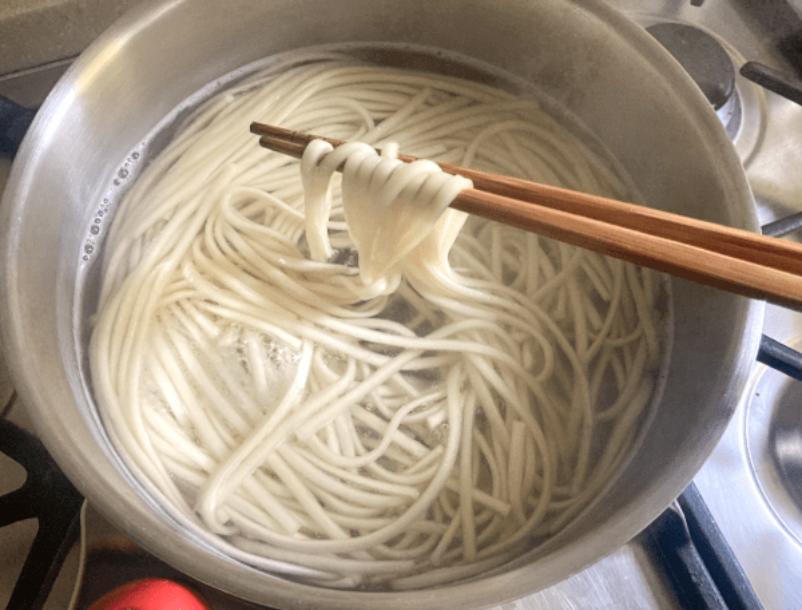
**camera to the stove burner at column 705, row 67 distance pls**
About 32.9 cm.

